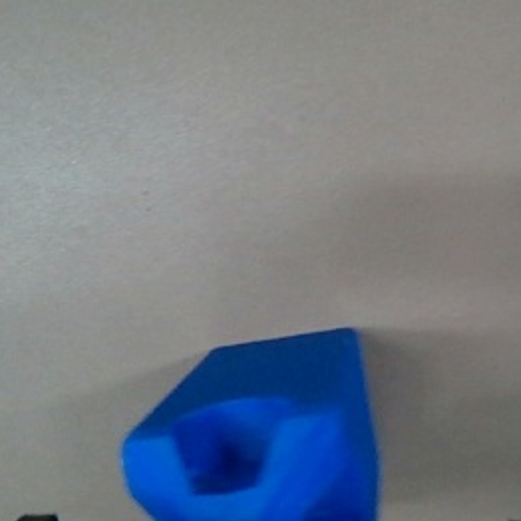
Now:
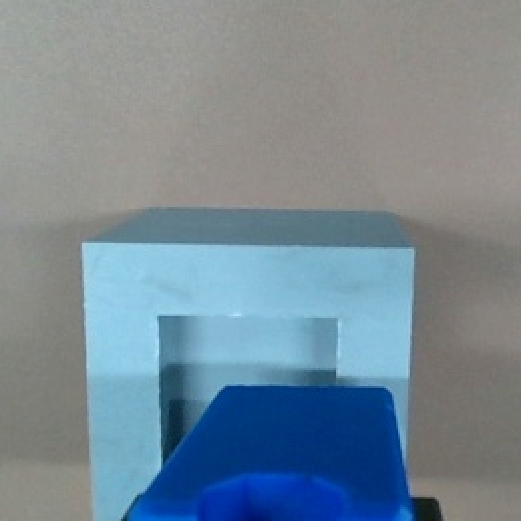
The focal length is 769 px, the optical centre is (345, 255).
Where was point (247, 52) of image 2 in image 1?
out of view
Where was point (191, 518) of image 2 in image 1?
on the gripper
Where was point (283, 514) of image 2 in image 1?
moved
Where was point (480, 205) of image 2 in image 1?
out of view
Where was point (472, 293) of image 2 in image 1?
out of view
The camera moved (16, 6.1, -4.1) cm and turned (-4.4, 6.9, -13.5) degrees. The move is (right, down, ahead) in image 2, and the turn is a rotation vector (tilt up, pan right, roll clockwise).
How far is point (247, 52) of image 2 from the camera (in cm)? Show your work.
In image 1: out of view, so can't triangulate
Depth by eye: about 27.3 cm
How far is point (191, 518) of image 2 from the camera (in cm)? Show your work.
In image 1: it moves with the camera, so can't triangulate
Depth by eye: about 11.9 cm
